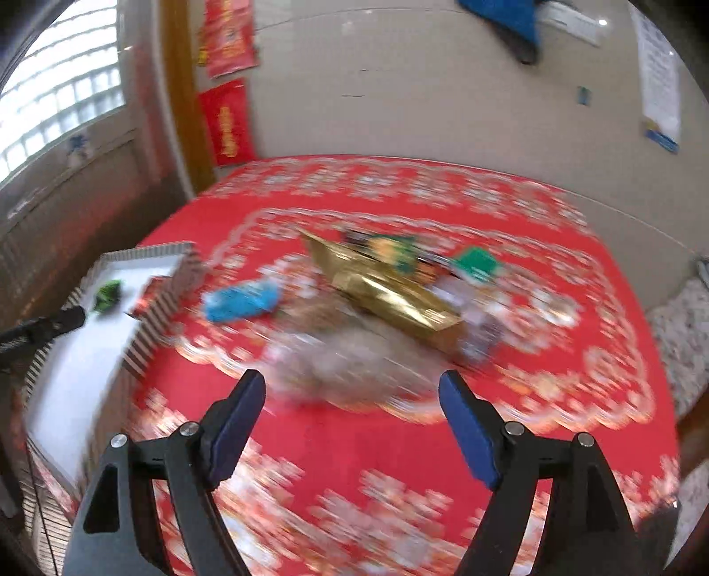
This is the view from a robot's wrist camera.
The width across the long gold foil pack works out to 4.0 centimeters.
